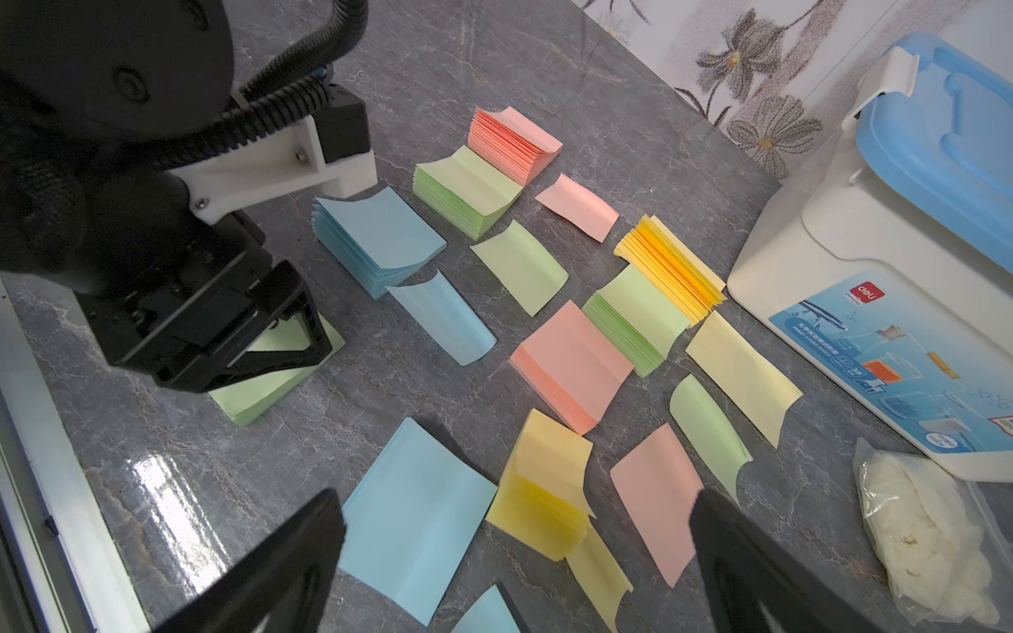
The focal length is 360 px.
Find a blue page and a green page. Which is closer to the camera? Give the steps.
Blue page: at (417, 506), depth ≈ 22.0 cm
Green page: at (515, 256), depth ≈ 34.3 cm
Depths: 22.0 < 34.3
Answer: blue page
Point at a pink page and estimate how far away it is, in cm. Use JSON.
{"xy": [656, 478], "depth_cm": 27.6}
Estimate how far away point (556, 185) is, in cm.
39.8
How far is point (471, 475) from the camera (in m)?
0.241
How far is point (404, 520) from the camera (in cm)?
21.5
